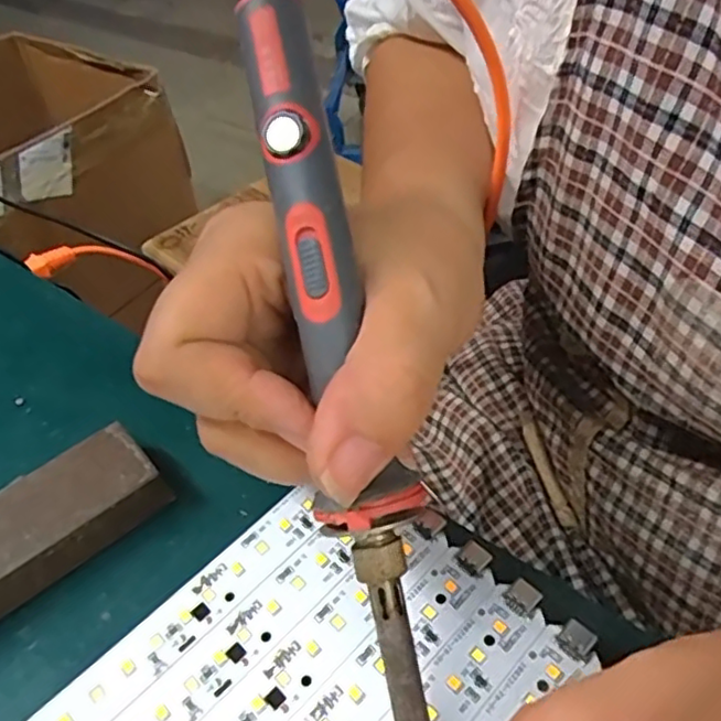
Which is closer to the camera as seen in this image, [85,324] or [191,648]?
[191,648]

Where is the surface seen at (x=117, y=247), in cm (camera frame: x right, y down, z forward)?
(-17.8, -8.3, 48.8)

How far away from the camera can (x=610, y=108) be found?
0.211 meters

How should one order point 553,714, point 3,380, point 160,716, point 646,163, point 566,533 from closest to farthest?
point 553,714 → point 160,716 → point 646,163 → point 3,380 → point 566,533

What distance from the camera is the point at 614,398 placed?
305mm

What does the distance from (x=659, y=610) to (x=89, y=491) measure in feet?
0.749

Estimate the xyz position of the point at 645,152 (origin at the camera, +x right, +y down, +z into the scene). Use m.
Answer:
(0.084, -0.061, 0.203)

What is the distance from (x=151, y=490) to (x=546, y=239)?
6.67 inches

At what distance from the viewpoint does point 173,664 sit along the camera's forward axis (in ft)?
0.630

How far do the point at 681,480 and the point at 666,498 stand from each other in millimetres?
12

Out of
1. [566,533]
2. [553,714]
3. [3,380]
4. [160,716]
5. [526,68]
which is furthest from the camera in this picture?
[566,533]

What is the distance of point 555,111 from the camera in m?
0.236

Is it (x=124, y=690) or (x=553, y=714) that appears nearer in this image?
(x=553, y=714)

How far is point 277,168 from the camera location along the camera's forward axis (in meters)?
0.165

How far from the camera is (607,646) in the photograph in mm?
185

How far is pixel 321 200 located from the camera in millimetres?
164

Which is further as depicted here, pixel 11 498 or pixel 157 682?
pixel 11 498

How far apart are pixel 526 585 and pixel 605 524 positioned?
0.115 metres

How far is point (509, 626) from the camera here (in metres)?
0.192

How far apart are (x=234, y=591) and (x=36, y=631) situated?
0.212ft

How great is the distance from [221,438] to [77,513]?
7.6cm

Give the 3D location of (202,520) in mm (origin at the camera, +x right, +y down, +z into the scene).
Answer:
(-55, 56, 235)

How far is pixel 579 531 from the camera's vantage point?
0.320 metres
